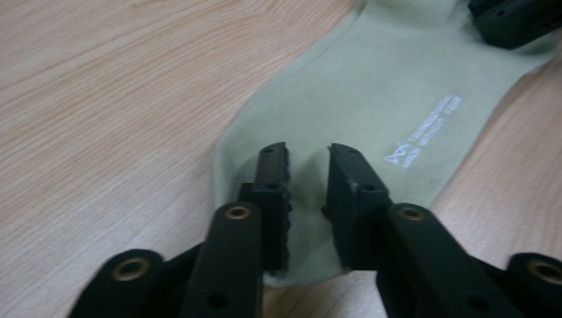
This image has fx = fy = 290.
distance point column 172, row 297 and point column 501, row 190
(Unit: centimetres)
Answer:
Approx. 13.2 cm.
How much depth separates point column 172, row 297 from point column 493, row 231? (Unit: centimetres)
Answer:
Approx. 5.2 cm.
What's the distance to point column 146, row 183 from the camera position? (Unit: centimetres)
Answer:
Approx. 11.3 cm.
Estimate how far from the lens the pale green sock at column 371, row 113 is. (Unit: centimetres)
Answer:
Approx. 11.2 cm.
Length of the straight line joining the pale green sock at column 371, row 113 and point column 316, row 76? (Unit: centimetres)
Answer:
Approx. 2.9 cm.
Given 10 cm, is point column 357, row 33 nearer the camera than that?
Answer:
No.
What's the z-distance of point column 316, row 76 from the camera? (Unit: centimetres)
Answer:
Approx. 12.2 cm.
